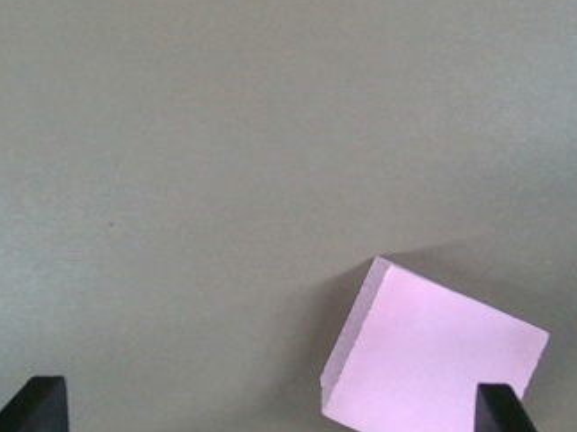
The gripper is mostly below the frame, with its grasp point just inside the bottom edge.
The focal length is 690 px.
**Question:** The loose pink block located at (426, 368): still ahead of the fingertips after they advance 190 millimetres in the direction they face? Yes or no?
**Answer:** No.

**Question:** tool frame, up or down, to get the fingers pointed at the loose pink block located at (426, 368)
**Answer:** Down.

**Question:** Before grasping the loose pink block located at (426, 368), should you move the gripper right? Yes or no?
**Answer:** Yes.

